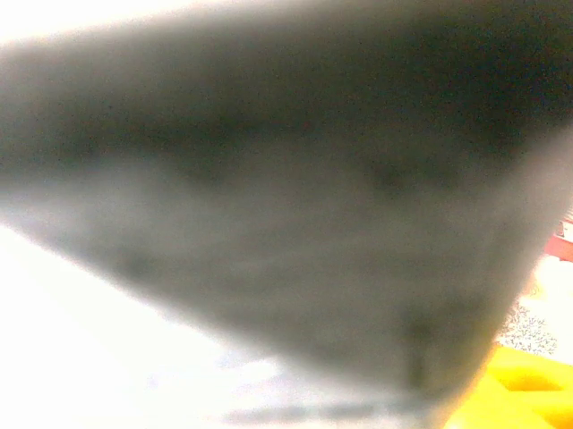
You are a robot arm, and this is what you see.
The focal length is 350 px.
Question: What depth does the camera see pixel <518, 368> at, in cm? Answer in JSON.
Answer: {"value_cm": 7.1}

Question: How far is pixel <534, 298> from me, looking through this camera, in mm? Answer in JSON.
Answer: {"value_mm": 294}

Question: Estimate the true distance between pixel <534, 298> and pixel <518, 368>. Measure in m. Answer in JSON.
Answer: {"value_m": 0.279}

